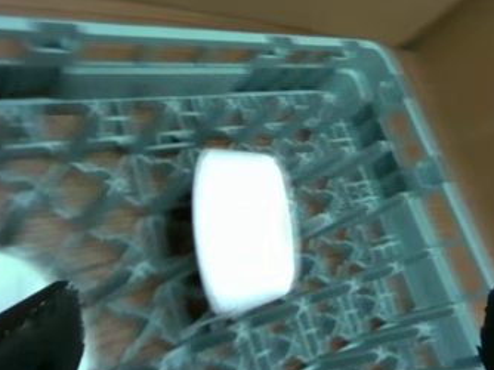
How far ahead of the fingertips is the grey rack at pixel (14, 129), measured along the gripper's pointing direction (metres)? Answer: ~0.235m
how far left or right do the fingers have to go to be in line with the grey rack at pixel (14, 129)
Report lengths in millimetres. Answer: Left: 191mm
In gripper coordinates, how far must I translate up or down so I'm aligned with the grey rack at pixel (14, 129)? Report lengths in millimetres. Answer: Down: 67mm
